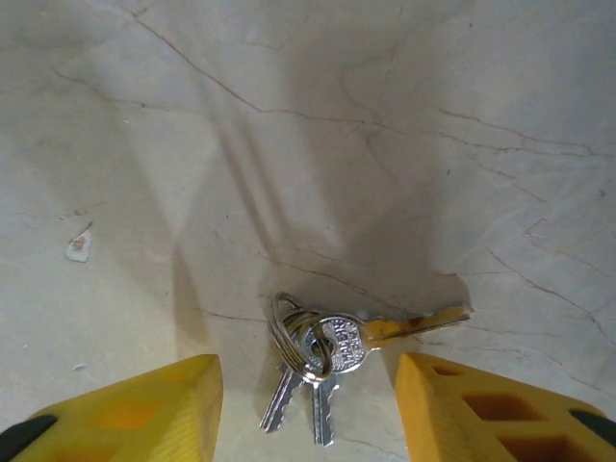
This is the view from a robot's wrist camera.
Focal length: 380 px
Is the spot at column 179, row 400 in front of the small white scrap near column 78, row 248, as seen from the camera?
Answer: yes
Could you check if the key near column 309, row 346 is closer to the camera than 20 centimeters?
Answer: yes
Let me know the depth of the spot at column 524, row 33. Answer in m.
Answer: about 0.069 meters
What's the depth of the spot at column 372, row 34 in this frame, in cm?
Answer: about 7.1 centimeters
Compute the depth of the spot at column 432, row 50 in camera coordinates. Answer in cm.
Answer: about 7.1 centimeters
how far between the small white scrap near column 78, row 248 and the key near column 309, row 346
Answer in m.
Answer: about 0.060 meters
